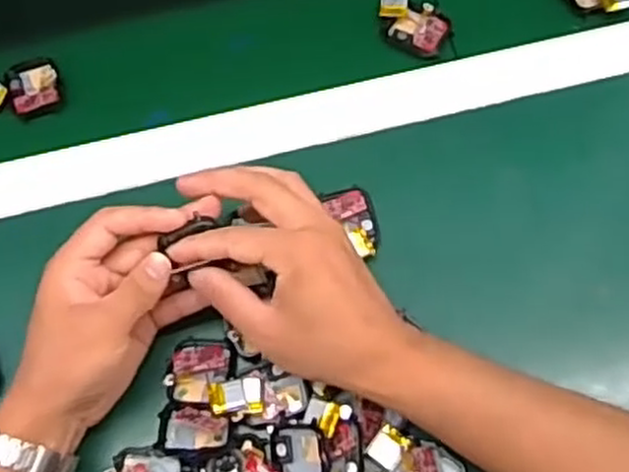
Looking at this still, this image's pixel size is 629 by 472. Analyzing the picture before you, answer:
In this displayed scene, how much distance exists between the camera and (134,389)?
1.508 feet

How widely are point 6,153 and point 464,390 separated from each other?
36.0 centimetres

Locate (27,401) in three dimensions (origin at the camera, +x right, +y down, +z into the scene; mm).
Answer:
(-151, 87, 404)

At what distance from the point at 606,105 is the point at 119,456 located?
0.398 metres

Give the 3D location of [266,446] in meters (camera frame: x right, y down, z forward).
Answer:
(-0.028, 0.123, 0.444)

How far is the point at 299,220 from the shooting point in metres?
0.411

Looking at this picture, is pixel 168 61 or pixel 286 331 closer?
pixel 286 331

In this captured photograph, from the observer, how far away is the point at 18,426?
40.2 centimetres

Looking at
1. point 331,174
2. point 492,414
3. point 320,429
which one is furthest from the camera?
point 331,174

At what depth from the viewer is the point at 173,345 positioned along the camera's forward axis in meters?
0.471

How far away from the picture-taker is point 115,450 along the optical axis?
44.7cm

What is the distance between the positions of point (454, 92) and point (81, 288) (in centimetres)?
29.8

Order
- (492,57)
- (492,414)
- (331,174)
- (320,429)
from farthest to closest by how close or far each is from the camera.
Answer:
1. (492,57)
2. (331,174)
3. (320,429)
4. (492,414)

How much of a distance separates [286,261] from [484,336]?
0.514ft

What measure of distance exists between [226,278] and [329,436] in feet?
0.348

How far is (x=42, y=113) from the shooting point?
547 mm

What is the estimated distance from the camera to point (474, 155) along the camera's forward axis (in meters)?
0.529

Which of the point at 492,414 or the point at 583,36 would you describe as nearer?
the point at 492,414

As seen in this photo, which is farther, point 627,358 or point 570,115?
point 570,115

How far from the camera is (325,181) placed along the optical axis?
507mm

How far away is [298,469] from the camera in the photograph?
0.436m

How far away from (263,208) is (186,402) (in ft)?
0.426

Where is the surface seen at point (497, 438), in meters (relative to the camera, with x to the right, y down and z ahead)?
(0.093, 0.103, 0.385)
